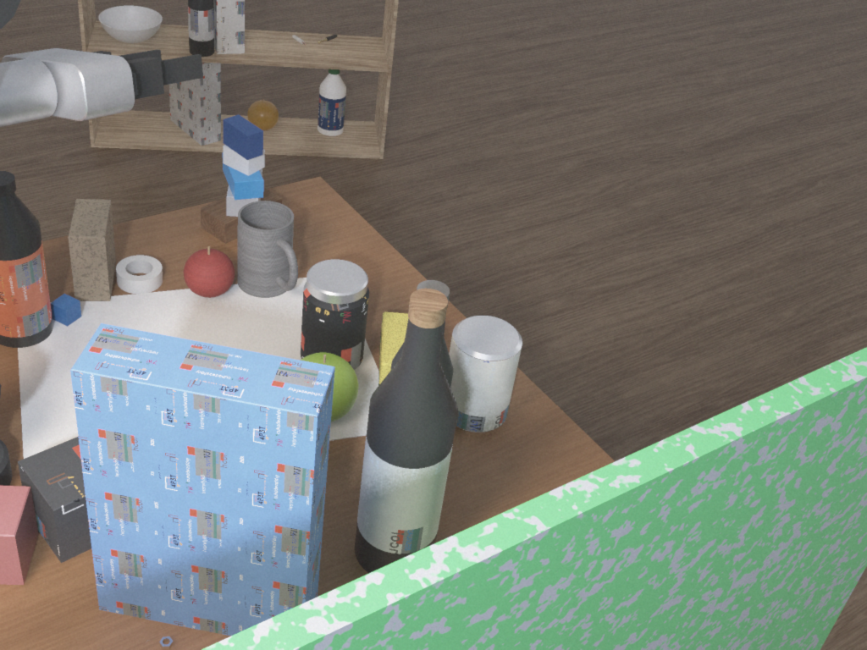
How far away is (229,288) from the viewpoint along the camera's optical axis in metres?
1.302

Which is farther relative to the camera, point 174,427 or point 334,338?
point 334,338

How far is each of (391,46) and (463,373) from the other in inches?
65.90

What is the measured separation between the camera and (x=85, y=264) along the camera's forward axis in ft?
4.089

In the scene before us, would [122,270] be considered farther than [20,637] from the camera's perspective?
Yes

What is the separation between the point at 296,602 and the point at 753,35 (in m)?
3.387

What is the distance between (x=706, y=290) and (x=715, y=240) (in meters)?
0.229

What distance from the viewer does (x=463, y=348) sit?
112.0 cm

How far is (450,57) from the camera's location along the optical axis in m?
3.370

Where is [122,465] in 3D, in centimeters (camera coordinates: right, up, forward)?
(-23.8, -10.7, 83.1)

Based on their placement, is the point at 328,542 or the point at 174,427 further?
the point at 328,542

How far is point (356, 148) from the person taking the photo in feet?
9.310

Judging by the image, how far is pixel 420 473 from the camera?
0.924 meters

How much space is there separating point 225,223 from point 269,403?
656mm

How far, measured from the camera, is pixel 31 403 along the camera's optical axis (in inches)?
44.76

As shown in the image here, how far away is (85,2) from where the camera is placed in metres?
2.538

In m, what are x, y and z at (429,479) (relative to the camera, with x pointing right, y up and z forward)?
(-0.003, -0.133, 0.934)

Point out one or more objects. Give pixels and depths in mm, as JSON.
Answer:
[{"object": "box", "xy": [92, 250], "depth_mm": 1235}, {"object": "mug", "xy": [266, 250], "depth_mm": 1280}]
